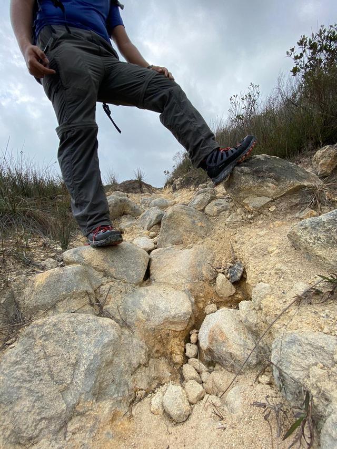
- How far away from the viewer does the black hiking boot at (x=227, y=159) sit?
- Close to 4.6ft.
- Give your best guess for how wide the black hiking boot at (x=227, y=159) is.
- Around 0.4ft, I'd say.
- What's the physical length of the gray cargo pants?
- 3.1ft, roughly.
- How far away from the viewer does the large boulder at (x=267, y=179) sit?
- Depth: 5.0ft.
